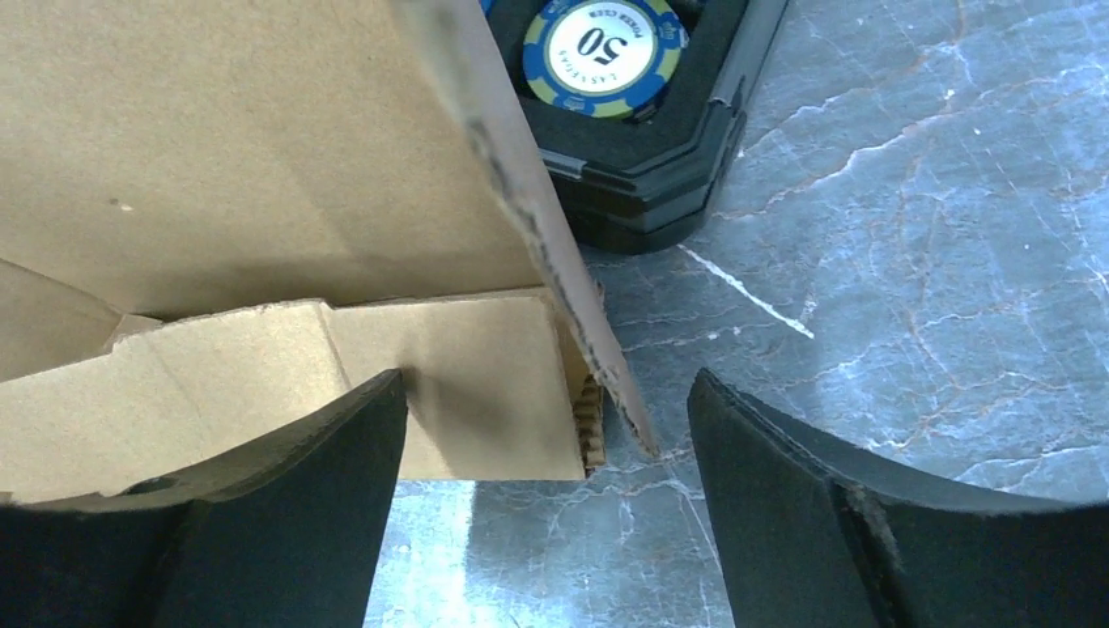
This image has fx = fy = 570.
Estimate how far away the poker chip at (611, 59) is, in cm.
14.2
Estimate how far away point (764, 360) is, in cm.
16.4
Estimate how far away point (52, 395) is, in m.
0.160
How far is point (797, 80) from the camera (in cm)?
18.2
